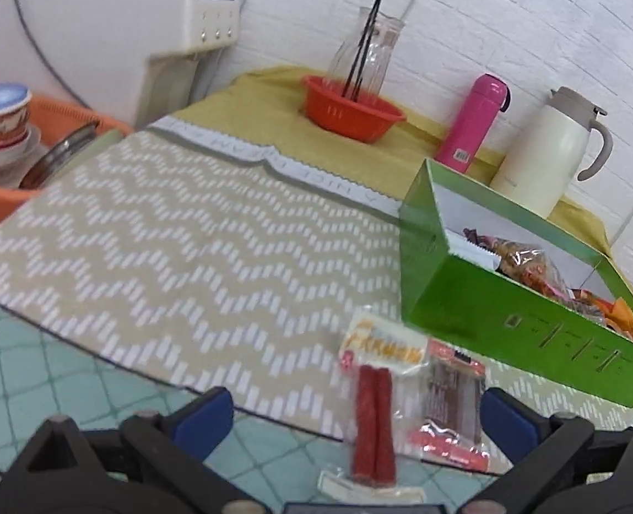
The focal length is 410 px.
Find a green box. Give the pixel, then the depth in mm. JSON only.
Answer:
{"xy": [529, 325], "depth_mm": 270}

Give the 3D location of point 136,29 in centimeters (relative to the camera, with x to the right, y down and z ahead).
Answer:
(-27.7, -34.1, 50.3)

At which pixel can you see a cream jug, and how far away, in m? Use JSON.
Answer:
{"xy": [546, 146], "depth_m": 0.631}

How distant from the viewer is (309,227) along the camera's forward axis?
35.8 centimetres

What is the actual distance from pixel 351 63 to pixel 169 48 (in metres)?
0.283

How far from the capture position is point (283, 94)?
27.71 inches

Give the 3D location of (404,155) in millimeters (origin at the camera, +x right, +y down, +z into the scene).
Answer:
(146, -174, 675)

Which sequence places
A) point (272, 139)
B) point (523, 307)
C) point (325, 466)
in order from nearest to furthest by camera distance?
point (325, 466) → point (523, 307) → point (272, 139)

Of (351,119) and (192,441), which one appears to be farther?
(351,119)

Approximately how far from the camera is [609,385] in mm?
289

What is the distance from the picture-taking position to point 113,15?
49.2cm

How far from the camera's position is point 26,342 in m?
0.171

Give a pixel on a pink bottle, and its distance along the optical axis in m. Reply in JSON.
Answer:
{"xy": [471, 124], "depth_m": 0.667}

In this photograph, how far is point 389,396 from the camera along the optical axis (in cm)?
22.0

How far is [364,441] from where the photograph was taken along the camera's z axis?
19.0 cm

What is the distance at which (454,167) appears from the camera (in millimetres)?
704

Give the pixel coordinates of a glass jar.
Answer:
[378,56]

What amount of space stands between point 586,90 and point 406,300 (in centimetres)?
69.4

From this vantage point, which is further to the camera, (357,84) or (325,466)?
(357,84)

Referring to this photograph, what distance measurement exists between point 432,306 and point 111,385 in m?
0.210

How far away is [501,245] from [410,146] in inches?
16.24
